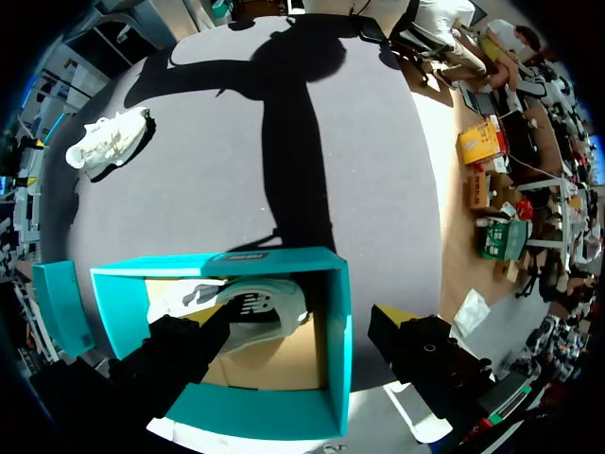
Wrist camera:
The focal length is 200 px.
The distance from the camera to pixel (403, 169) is 12 in.
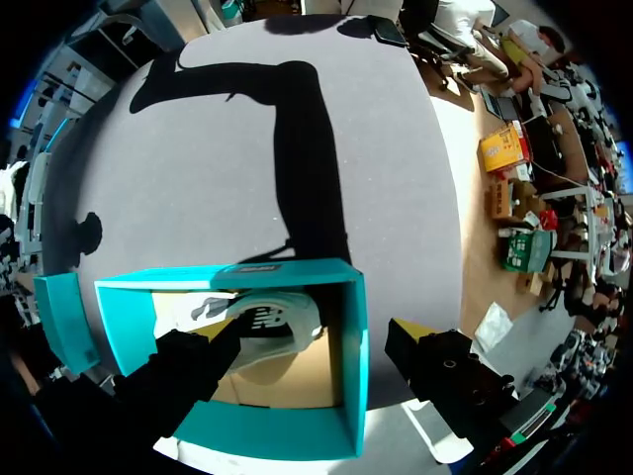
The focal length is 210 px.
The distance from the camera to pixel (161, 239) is 12 in.
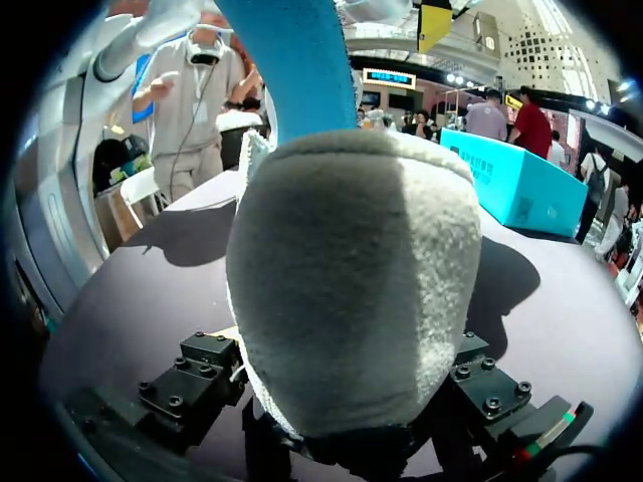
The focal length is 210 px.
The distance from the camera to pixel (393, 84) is 178 in.
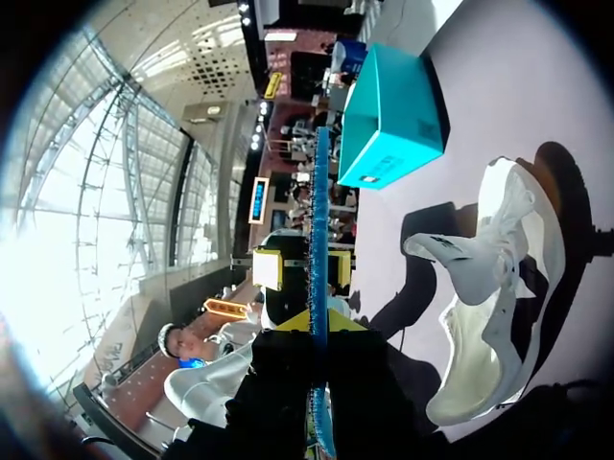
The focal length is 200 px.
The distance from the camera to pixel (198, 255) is 224 in.
